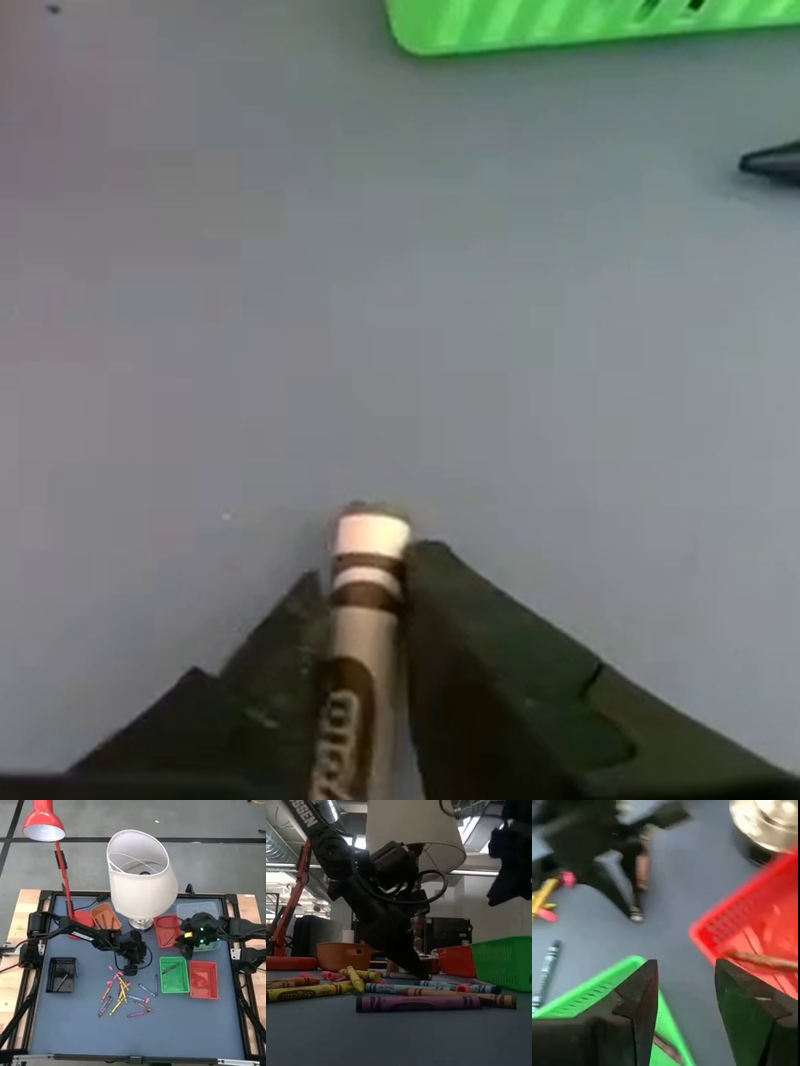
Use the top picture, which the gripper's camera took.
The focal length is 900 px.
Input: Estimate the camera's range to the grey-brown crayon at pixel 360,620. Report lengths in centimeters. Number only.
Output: 9.5
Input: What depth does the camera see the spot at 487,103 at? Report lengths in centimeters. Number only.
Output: 13.0
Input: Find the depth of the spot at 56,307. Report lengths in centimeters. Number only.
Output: 11.1
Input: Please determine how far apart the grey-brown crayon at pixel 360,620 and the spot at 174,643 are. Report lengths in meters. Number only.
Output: 0.022
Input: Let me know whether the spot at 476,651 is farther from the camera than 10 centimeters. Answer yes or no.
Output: No
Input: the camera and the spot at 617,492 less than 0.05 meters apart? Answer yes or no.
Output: No
